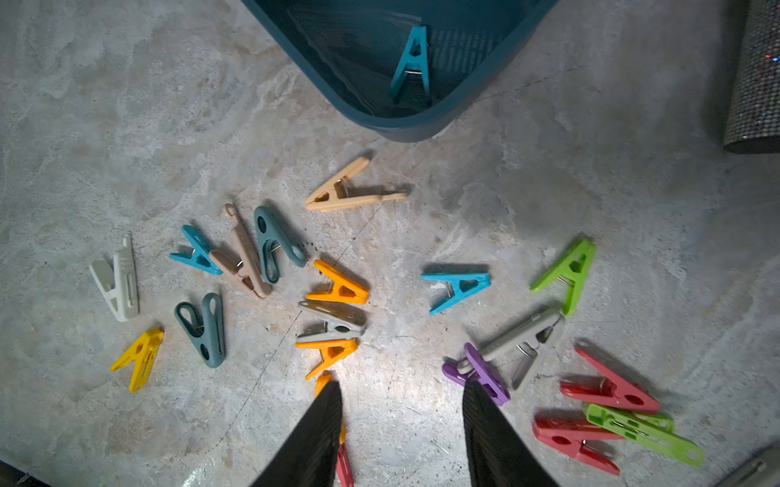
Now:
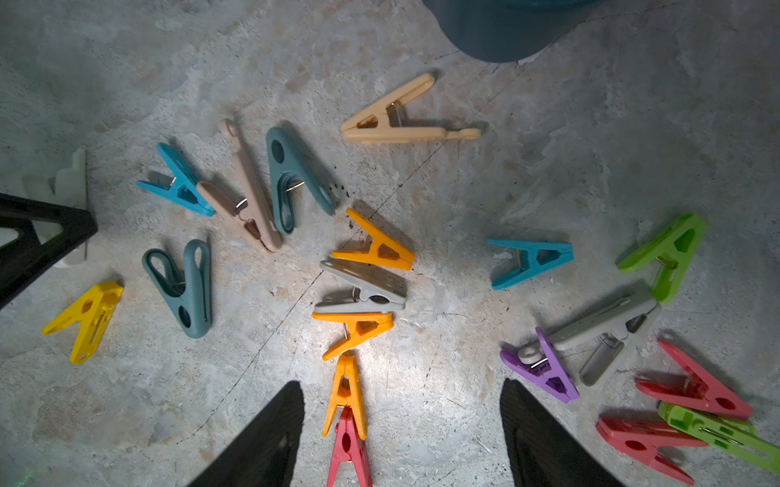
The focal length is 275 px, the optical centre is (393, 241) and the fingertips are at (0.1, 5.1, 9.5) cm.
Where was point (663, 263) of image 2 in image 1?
[566, 283]
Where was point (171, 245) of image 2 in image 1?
[195, 298]
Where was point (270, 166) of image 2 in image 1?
[258, 234]
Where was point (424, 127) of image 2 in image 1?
[363, 195]
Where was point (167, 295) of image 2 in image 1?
[192, 336]
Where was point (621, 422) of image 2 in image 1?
[550, 420]
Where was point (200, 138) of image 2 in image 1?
[211, 217]
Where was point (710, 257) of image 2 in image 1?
[609, 273]
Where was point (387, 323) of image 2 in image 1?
[351, 347]
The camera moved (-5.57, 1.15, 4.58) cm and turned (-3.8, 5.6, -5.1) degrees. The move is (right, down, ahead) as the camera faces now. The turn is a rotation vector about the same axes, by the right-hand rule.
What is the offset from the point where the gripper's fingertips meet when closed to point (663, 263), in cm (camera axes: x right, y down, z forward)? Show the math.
In image 1: (566, 283)
Lens distortion: small
Without the rotation = (566, 283) rotated by (3.8, -5.6, 5.1) degrees = (526, 276)
Shift in x = 526 − 663 = -137 px
Pixels from centre = 526 − 393 = 133 px
Depth = (focal length × move right − pixels from centre × move ahead) ÷ shift = (275 × (-5.57) − 133 × 4.58) ÷ (-137) = (-1531.75 − 609.14) ÷ (-137) = -2140.89 ÷ (-137) = 15.6 cm
Right of the camera = (x − centre x) × depth ÷ focal length = (663 − 393) × 15.6 ÷ 275 = 15.3 cm
Down from the camera = (y − centre y) × depth ÷ focal length = (263 − 241) × 15.6 ÷ 275 = 1.2 cm
Offset = (right, down, depth) − fingertips = (15.3, 1.2, 15.6) − (0.1, 5.1, 9.5) = (15.2, -3.9, 6.1) cm
Is that point where the fingertips would close? no
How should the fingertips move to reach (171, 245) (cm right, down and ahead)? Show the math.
In image 1: (195, 298)
Lens distortion: small
Without the rotation = (195, 298) rotated by (3.8, -5.6, 5.1) degrees = (149, 263)
Shift in x = 149 − 171 = -22 px
Pixels from centre = 149 − 393 = -244 px
Depth = (focal length × move right − pixels from centre × move ahead) ÷ shift = (275 × (-5.57) − (-244) × 4.58) ÷ (-22) = (-1531.75 − (-1117.52)) ÷ (-22) = -414.23 ÷ (-22) = 18.8 cm
Right of the camera = (x − centre x) × depth ÷ focal length = (171 − 393) × 18.8 ÷ 275 = -15.2 cm
Down from the camera = (y − centre y) × depth ÷ focal length = (245 − 241) × 18.8 ÷ 275 = 0.3 cm
Offset = (right, down, depth) − fingertips = (-15.2, 0.3, 18.8) − (0.1, 5.1, 9.5) = (-15.3, -4.8, 9.3) cm
Is that point where the fingertips would close? no
